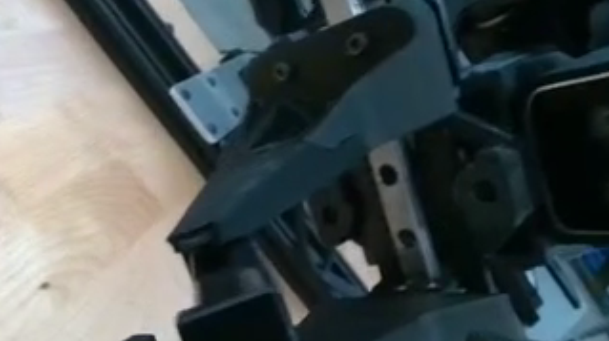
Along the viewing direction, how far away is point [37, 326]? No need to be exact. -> 26 cm
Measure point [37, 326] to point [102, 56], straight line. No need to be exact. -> 23 cm
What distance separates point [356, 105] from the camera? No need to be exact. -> 15 cm
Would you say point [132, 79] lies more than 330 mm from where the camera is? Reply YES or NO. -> YES
